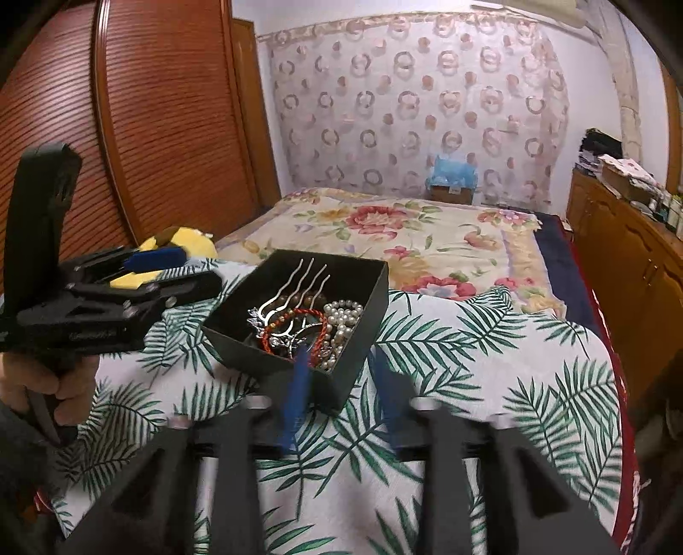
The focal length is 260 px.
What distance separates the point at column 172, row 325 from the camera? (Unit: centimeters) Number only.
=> 29.1
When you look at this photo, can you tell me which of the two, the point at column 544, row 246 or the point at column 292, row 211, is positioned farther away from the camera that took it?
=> point at column 292, row 211
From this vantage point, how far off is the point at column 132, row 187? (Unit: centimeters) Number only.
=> 65.9
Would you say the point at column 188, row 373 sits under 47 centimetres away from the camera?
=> yes
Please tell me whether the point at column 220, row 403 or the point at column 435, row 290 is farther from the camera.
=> point at column 435, row 290
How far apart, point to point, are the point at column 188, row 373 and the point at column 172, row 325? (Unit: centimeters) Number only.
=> 9.7
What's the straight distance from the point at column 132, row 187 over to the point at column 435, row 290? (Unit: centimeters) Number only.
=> 105.7
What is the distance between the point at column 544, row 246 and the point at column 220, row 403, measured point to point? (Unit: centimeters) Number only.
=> 115.3
